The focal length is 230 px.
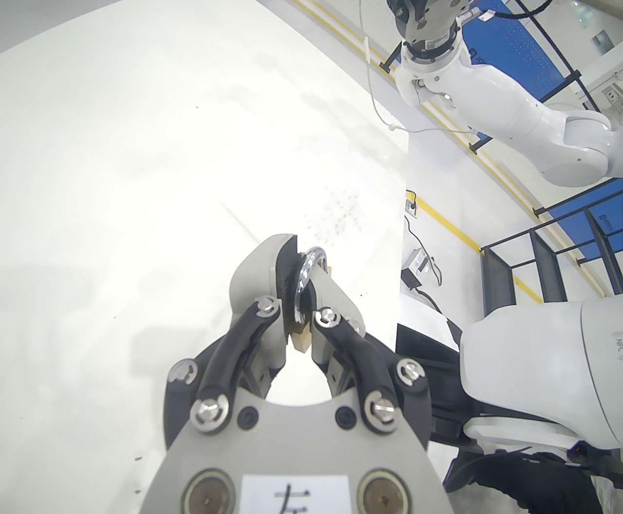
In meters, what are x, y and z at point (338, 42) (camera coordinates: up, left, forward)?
(2.222, -0.356, 2.293)

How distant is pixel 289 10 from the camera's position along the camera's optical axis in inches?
80.83

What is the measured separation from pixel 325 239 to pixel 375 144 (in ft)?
0.984

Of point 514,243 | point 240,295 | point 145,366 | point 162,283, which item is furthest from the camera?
point 514,243

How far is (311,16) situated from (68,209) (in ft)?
10.338

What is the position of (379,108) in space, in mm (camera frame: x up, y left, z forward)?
(377, -194, 578)

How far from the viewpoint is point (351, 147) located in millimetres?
446

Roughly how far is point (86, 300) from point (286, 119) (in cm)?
36.6

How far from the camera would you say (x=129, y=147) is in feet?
0.793

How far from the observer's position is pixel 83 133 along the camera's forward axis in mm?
223

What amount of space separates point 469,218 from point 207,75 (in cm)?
250.8

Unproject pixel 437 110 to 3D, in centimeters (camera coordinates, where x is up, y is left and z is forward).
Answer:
(169.0, -154.0, 258.4)

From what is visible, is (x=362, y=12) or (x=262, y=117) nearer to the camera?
(x=262, y=117)

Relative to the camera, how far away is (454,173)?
234.8 cm

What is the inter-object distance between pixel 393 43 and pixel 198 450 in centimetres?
329.5

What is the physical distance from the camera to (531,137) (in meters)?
0.315

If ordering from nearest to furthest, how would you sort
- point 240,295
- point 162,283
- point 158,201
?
point 240,295 < point 162,283 < point 158,201

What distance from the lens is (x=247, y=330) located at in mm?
81

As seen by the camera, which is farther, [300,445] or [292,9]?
[292,9]

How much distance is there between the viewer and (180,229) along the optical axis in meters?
0.240

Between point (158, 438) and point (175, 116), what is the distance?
343 millimetres

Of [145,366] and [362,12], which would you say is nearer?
[145,366]

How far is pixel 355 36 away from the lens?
2.316 m
